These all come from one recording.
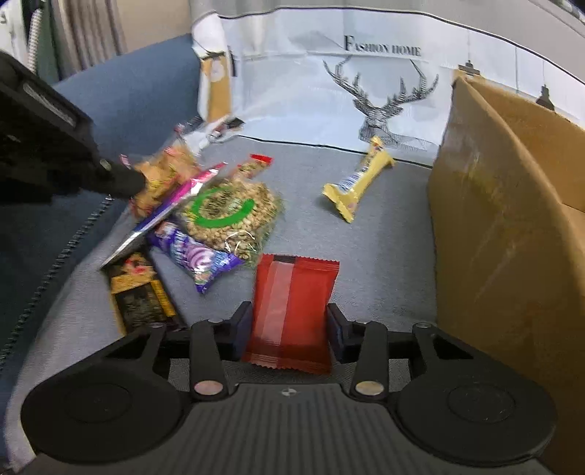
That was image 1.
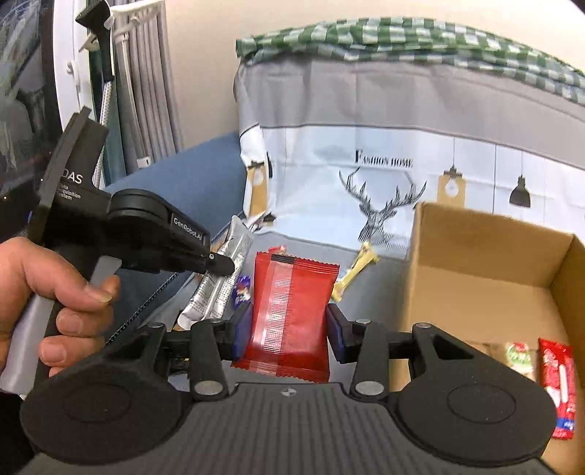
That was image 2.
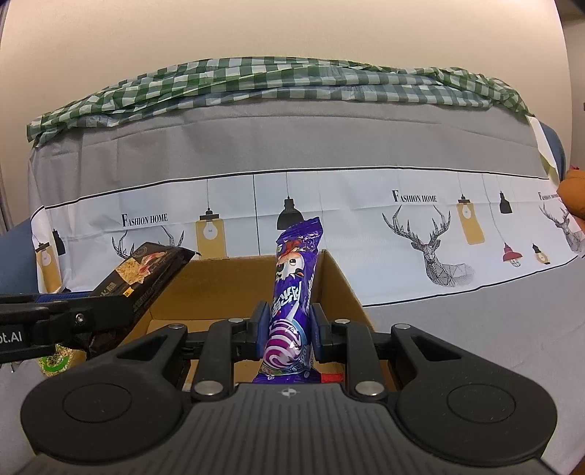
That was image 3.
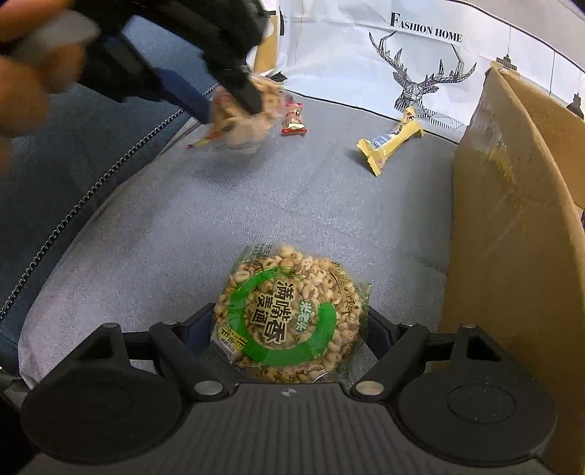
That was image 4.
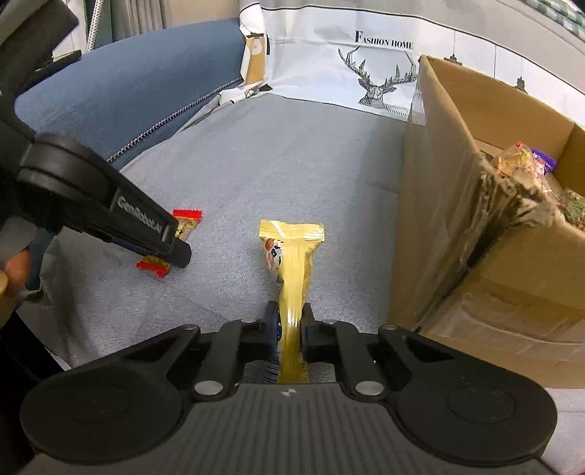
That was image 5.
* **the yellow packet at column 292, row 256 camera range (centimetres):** 13.1
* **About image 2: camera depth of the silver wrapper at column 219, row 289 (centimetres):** 25.7
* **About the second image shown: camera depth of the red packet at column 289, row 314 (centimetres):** 13.6
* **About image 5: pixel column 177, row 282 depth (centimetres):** 19.2
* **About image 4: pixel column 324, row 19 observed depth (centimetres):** 36.0
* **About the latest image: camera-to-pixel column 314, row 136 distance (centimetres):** 34.6
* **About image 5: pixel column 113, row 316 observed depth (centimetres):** 16.7
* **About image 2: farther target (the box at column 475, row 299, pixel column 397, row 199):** pixel column 397, row 199
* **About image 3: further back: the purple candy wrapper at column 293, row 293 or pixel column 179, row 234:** pixel column 179, row 234
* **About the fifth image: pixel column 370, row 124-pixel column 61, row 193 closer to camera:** pixel column 61, row 193
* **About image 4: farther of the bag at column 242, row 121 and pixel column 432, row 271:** pixel column 432, row 271
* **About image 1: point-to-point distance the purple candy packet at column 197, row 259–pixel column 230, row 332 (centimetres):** 10.8
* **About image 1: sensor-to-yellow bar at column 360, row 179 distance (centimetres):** 24.6
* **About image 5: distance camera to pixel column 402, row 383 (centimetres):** 6.3
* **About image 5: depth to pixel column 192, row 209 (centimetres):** 24.6
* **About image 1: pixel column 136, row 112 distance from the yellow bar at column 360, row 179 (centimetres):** 25.7
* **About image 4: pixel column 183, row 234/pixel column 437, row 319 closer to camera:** pixel column 437, row 319
